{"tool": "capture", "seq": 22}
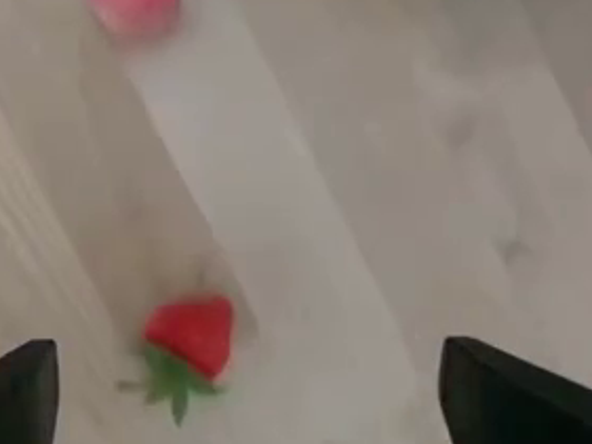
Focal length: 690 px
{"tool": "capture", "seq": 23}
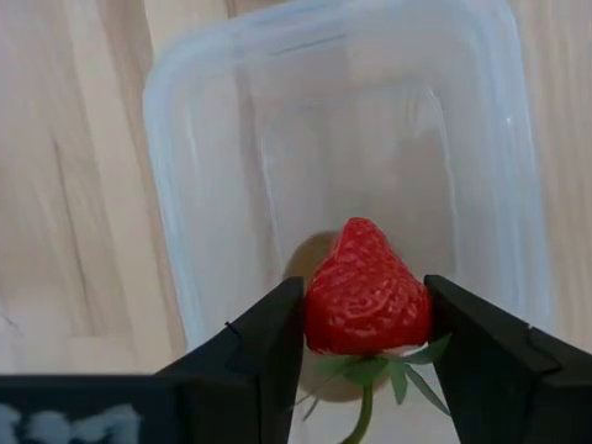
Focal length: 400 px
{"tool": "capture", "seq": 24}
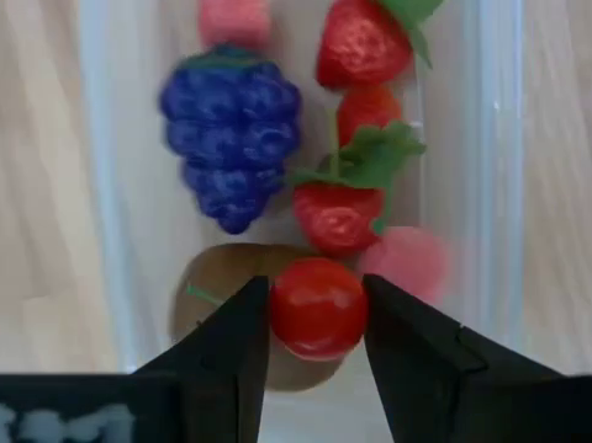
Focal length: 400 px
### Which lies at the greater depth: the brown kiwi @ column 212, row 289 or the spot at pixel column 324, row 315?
brown kiwi @ column 212, row 289

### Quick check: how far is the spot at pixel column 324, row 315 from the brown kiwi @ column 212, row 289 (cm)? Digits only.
5.4

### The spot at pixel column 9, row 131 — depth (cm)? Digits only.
20.8

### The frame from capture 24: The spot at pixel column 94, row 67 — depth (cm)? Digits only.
18.6

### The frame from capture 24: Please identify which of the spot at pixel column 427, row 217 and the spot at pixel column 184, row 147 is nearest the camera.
spot at pixel column 184, row 147

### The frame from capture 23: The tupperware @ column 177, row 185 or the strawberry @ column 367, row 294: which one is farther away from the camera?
tupperware

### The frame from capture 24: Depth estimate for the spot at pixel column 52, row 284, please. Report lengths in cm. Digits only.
21.3

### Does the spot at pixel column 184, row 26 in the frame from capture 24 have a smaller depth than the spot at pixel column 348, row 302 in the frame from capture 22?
Yes.

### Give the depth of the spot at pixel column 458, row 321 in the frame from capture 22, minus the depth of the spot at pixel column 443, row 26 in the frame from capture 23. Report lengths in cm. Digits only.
11.4

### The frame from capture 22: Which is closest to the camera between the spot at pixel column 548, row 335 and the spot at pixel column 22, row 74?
spot at pixel column 22, row 74

